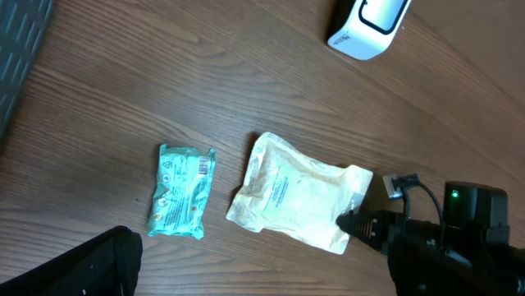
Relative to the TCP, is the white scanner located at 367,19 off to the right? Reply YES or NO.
YES
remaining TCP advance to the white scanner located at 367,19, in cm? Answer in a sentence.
Depth-wise, along the approach, the white scanner located at 367,19 lies in front of the fingers by 37.0 centimeters.
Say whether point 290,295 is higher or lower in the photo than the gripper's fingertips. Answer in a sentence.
In the photo, point 290,295 appears lower than the gripper's fingertips.
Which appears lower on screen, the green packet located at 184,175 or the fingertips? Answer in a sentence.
In the 2D image, the fingertips appear lower than the green packet located at 184,175.
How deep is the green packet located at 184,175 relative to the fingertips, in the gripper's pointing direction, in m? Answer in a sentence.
Measured along the approach axis, the fingertips are short of the green packet located at 184,175 by 0.232 meters.
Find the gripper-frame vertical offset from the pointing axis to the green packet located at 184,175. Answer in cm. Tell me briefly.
Go 11.6 centimeters down.
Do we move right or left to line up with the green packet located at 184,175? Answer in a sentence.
To bring the tool in line with the green packet located at 184,175, nudge it left.
